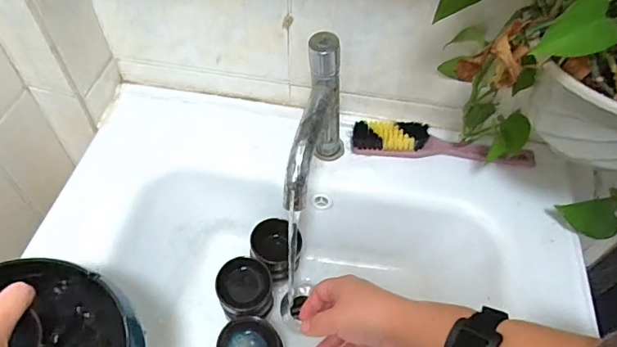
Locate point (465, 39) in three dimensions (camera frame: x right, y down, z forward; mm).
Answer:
(166, -142, 494)

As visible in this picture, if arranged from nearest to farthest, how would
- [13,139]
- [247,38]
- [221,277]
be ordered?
[221,277] → [247,38] → [13,139]

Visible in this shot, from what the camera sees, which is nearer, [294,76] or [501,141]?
[501,141]

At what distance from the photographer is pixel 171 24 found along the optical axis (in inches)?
21.93

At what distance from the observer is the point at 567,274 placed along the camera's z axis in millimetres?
509

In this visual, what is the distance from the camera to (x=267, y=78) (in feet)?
1.987

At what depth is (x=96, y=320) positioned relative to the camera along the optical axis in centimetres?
42.0

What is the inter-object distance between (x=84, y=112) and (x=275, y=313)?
0.352 meters

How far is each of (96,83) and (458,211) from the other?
0.483 m

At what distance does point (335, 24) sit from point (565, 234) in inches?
13.87

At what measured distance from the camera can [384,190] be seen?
605mm

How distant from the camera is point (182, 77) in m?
0.628

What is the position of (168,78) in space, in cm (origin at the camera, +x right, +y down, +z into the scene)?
(-18.9, -12.8, 62.8)

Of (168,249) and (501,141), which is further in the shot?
(168,249)

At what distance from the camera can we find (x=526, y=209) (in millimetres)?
564

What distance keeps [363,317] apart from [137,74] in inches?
17.63

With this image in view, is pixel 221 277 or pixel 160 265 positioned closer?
pixel 221 277

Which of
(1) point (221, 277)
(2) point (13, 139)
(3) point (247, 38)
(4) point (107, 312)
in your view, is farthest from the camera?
(2) point (13, 139)

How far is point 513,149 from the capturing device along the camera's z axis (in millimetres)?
522

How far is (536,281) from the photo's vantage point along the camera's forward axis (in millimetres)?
517

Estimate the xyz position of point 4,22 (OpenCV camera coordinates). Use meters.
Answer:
(-0.329, -0.163, 0.504)

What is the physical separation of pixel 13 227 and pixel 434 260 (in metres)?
0.533

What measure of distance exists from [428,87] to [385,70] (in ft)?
0.183
